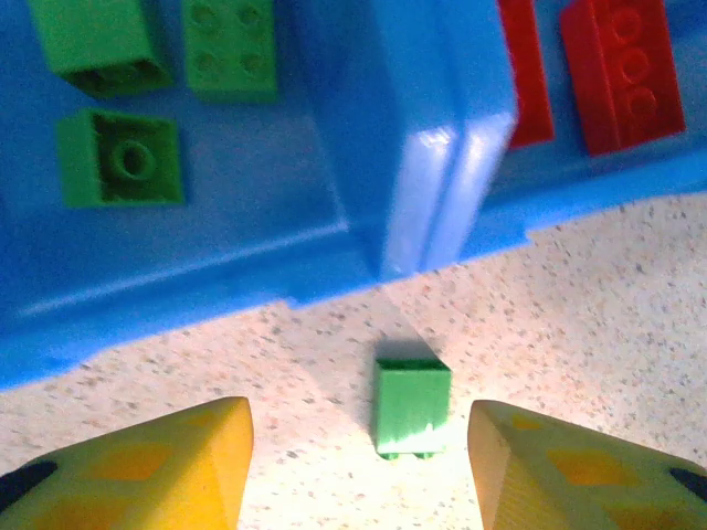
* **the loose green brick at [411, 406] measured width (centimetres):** 3
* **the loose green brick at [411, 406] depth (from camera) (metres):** 0.18
